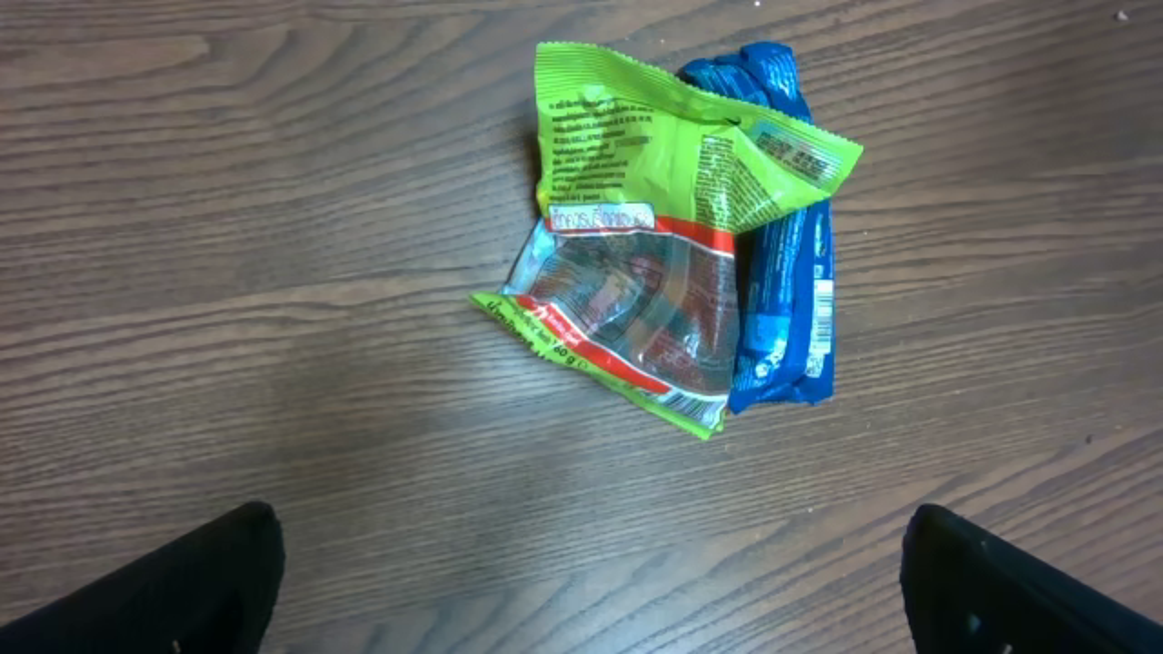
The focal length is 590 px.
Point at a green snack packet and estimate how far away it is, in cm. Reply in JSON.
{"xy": [680, 164], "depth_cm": 24.6}
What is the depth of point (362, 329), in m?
0.278
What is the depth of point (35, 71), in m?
0.257
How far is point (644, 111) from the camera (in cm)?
24.4
